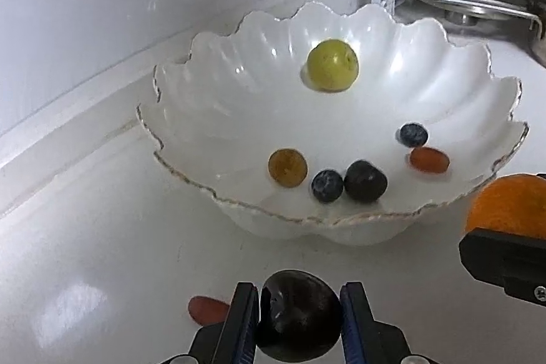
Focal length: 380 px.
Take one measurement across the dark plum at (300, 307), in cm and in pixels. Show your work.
Actual size ≈ 2.9 cm
Endpoints: (296, 363), (304, 271)
Size in pixels = sqrt((304 - 296)^2 + (363 - 271)^2) = 92 px
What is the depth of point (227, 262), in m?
0.242
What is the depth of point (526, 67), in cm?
40.6
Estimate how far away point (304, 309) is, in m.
0.108
